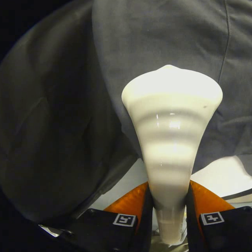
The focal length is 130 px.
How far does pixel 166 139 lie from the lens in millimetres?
106

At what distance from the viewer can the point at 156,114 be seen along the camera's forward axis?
0.366 ft

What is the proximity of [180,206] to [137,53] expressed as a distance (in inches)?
7.80

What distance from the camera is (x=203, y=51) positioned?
9.8 centimetres

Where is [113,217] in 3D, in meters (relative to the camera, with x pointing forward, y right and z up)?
(0.068, -0.016, -0.071)

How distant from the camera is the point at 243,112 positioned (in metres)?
0.116

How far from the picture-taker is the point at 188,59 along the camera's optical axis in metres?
0.113

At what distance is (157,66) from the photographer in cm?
13.4

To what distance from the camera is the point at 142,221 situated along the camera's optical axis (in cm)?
6.7

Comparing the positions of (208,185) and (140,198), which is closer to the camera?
(140,198)

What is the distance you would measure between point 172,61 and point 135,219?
175 mm

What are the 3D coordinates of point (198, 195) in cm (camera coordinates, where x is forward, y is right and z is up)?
(8.9, 6.1, -7.5)

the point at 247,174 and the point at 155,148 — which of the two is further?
the point at 247,174

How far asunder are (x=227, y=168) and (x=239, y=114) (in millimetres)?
174

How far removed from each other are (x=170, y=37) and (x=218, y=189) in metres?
0.449

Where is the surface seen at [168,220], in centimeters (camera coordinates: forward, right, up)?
(9.5, 3.3, -11.5)

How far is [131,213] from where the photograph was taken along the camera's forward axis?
0.259 feet

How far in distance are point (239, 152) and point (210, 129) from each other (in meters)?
0.089

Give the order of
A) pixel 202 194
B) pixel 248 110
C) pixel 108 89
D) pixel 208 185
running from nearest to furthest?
pixel 202 194 < pixel 248 110 < pixel 108 89 < pixel 208 185

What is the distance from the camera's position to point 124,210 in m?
0.083

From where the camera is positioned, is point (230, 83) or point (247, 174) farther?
point (247, 174)

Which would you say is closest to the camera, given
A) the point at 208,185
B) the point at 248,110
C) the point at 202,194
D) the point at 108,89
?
the point at 202,194

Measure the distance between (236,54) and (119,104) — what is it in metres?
0.177
